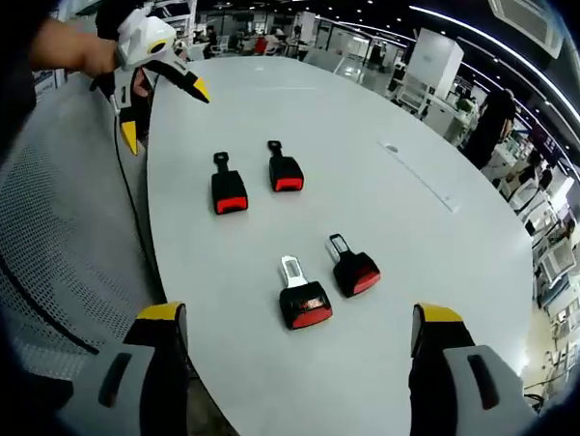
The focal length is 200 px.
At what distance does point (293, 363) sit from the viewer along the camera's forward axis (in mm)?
177

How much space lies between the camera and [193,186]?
317mm

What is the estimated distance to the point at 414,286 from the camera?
0.26 metres

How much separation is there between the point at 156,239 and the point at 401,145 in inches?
28.63

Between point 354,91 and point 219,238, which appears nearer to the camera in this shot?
point 219,238

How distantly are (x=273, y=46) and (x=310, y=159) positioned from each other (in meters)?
4.42

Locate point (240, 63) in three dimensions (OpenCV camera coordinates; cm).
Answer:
(-32.3, -101.6, 103.4)

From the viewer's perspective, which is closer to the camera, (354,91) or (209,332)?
(209,332)

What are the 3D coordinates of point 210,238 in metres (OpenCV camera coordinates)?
(-0.106, 0.027, 0.260)

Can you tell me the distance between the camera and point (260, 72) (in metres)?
0.86

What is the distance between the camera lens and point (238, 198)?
0.28m

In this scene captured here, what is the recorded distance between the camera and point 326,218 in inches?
12.48

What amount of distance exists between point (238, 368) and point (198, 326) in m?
0.06

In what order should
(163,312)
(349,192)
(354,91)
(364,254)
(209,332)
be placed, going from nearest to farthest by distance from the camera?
1. (163,312)
2. (209,332)
3. (364,254)
4. (349,192)
5. (354,91)

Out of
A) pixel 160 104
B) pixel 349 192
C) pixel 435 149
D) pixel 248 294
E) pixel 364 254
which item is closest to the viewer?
pixel 248 294

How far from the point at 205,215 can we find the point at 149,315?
0.22 m

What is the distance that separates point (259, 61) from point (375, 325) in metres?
1.53

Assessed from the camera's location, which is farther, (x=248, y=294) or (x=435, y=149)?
(x=435, y=149)

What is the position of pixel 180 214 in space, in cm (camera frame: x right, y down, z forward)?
(-16.4, -0.6, 27.7)

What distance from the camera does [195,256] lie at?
240mm

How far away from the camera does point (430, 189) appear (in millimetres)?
454

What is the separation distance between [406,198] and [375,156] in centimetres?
15.7

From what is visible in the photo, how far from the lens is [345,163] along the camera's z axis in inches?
16.96
